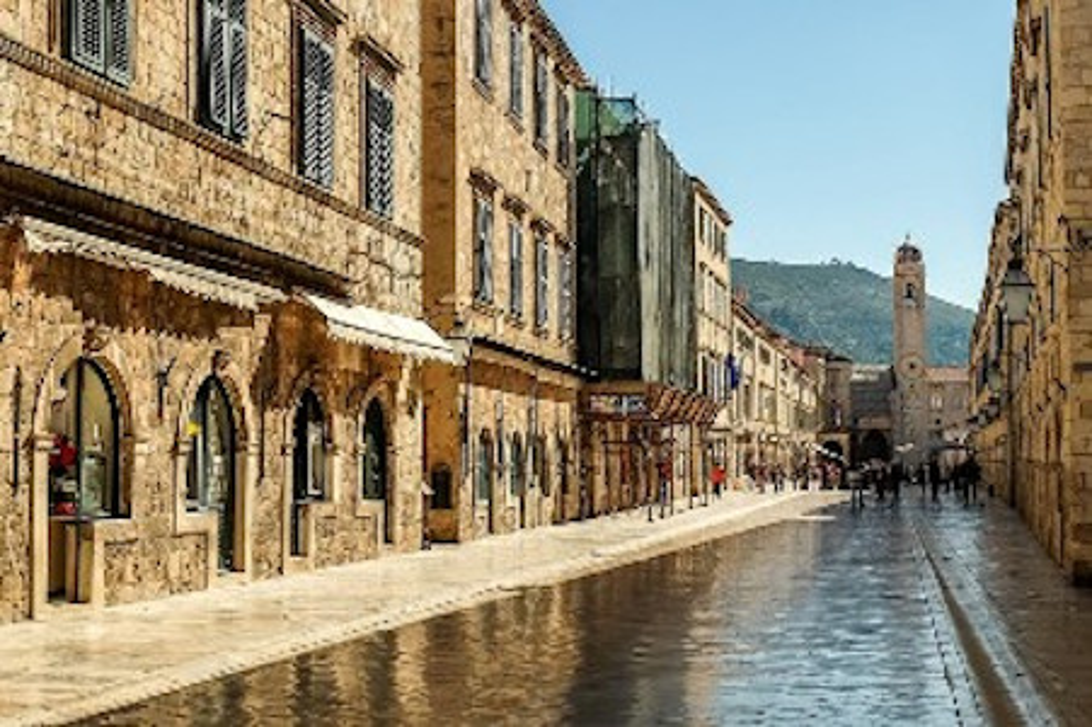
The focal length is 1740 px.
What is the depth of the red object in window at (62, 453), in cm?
1704.7
